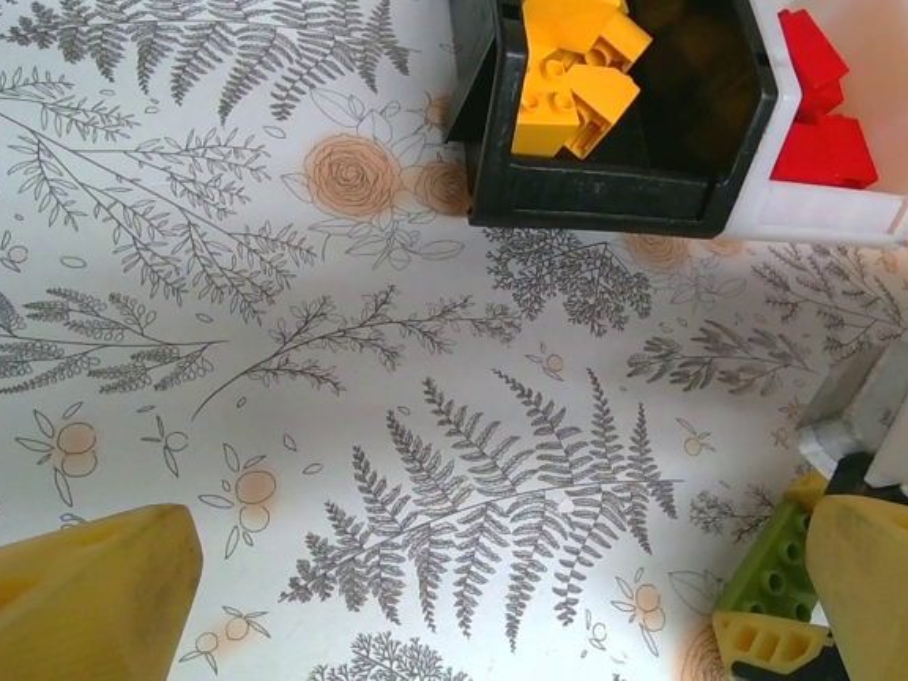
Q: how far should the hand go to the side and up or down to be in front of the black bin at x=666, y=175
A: 0.071 m right, 0.008 m up.
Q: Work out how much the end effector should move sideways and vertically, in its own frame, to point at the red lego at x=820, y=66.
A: 0.162 m right, 0.046 m up.
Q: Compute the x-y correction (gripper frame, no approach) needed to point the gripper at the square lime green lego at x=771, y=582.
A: 0.111 m right, 0.137 m down.
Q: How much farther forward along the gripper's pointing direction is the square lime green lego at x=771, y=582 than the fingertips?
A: 0.103 m.
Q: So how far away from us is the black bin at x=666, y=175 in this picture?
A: 0.258 m.
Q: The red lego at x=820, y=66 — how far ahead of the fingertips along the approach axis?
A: 0.256 m.
